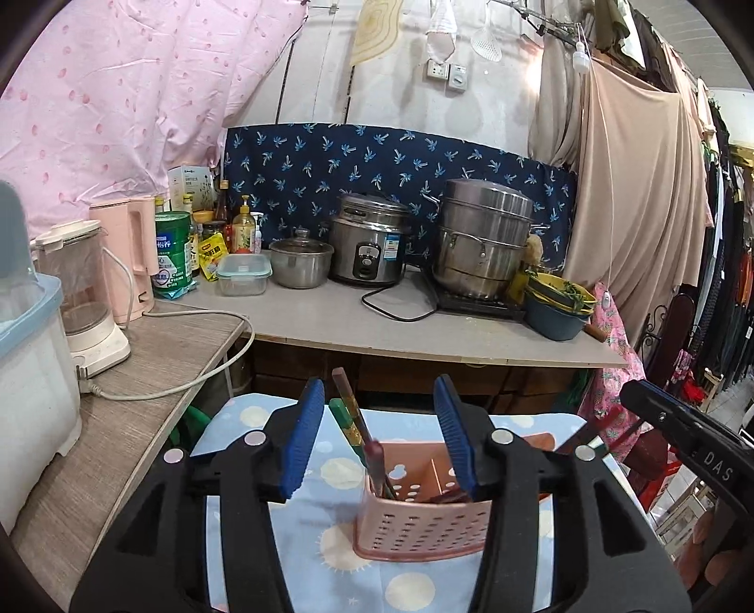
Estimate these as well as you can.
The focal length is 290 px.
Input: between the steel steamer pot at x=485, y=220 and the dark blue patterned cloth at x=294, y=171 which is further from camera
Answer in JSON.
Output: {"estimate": "dark blue patterned cloth"}
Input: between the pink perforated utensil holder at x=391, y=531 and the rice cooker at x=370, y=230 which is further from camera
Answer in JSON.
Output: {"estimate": "rice cooker"}
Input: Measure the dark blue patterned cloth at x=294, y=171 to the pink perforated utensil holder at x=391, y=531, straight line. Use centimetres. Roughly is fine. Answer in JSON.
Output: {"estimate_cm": 111}
